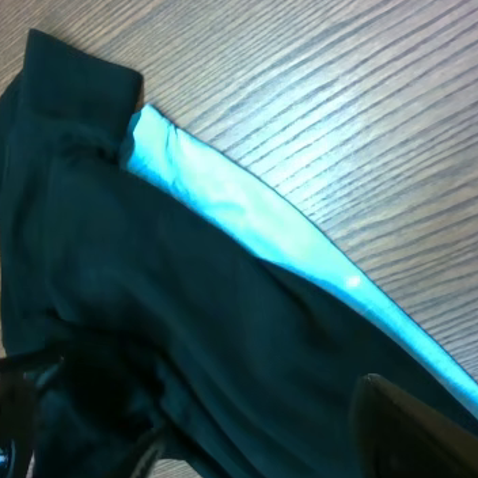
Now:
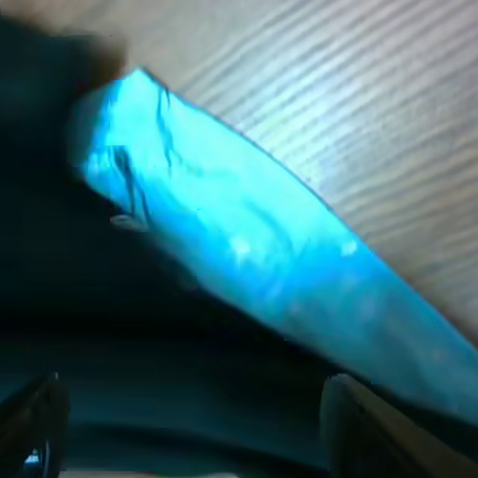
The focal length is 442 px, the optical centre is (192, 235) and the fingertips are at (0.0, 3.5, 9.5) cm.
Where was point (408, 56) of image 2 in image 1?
[409, 98]
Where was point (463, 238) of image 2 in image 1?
[465, 273]
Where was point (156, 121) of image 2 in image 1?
[165, 155]
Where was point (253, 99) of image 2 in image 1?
[258, 136]
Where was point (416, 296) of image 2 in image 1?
[418, 329]
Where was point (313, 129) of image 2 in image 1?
[316, 167]
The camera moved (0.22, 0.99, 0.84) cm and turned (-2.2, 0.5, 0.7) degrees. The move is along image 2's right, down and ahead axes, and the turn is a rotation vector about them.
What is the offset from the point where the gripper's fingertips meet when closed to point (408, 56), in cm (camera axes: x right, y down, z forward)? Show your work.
Match in image 1: (409, 98)
Lens distortion: small
Corrected for the turn = (409, 98) rotated by (2.2, -0.5, -0.7) degrees = (405, 77)
Disparity in y = 77 - 56 = 21 px
Pixels from centre = 77 - 235 = -158 px
Depth = (focal length · move down - pixels from centre · move ahead) / disparity = (442 · 0.99 - (-158) · 0.84) / 21 = (437.58 - (-132.72)) / 21 = 570.3 / 21 = 27.2 cm
Right of the camera ≈ 13.4 cm
Down from the camera ≈ -11.2 cm
From the fingertips = (right, down, depth) - fingertips = (13.4, -11.2, 27.2) - (0.0, 3.5, 9.5) = (13.4, -14.7, 17.7) cm
Is that point where the fingertips would close? no
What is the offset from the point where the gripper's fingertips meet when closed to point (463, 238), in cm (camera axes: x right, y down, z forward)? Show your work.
Match in image 1: (465, 273)
Lens distortion: small
Corrected for the turn = (465, 273) rotated by (2.2, -0.5, -0.7) degrees = (459, 253)
Disparity in y = 253 - 238 = 15 px
Pixels from centre = 253 - 235 = 18 px
Depth = (focal length · move down - pixels from centre · move ahead) / disparity = (442 · 0.99 - 18 · 0.84) / 15 = (437.58 - 15.12) / 15 = 422.46 / 15 = 28.2 cm
Right of the camera ≈ 17.5 cm
Down from the camera ≈ 0.2 cm
From the fingertips = (right, down, depth) - fingertips = (17.5, 0.2, 28.2) - (0.0, 3.5, 9.5) = (17.5, -3.3, 18.7) cm
Is that point where the fingertips would close? no
